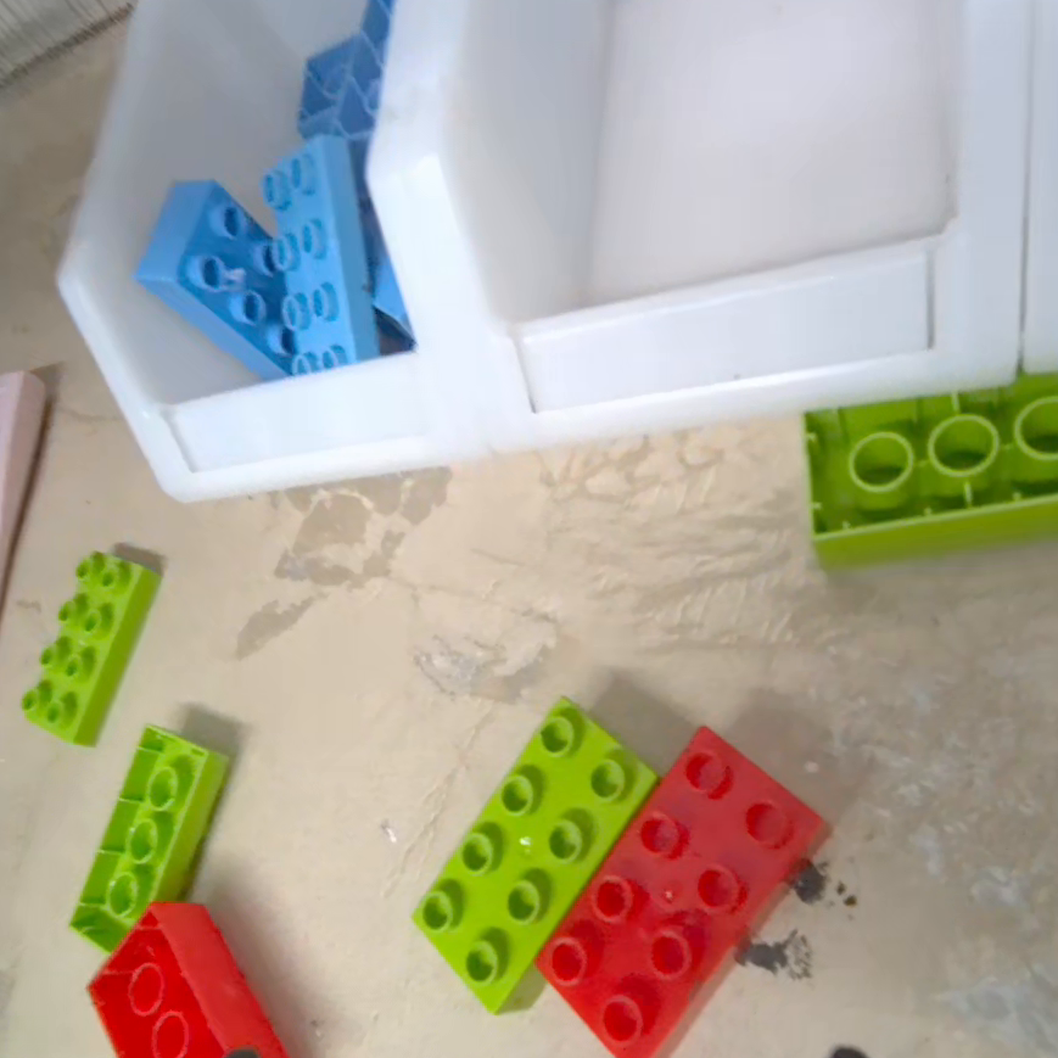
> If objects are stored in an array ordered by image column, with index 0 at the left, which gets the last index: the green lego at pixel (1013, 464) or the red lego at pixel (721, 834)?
the green lego
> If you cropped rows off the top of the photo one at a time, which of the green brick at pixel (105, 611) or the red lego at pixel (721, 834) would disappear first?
the green brick
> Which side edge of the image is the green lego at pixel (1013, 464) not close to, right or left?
left
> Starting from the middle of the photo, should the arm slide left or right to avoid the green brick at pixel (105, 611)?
right
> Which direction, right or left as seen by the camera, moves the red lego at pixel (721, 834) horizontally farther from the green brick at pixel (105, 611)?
right
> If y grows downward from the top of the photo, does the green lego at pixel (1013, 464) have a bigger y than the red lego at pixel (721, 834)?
no
